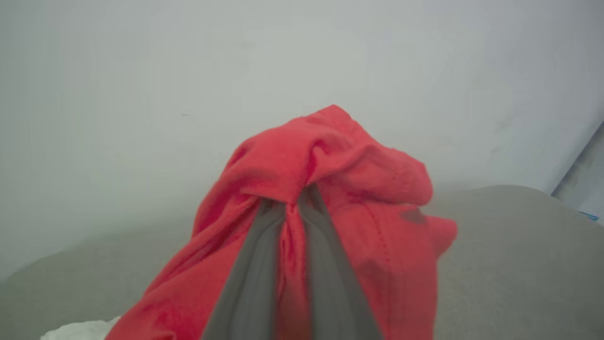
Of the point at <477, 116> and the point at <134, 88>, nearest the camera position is the point at <134, 88>.
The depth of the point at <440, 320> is 0.269 meters.
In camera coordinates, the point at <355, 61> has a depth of 0.456 meters.
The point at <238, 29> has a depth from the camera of 0.390 meters.
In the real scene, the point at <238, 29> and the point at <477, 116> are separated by 0.613 meters, point to point.
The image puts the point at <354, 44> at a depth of 0.442 meters.
